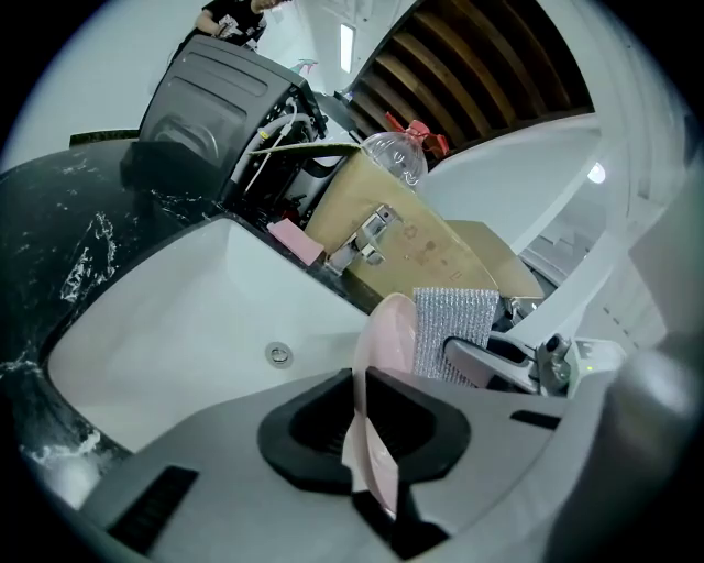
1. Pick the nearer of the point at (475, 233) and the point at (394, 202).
point at (394, 202)
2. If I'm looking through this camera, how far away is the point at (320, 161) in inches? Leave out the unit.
39.1
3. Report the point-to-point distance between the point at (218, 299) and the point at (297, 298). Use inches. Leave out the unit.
6.0
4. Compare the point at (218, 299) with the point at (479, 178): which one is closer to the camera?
point at (218, 299)
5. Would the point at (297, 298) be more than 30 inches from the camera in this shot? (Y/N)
N
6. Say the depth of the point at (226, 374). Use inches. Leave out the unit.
8.8
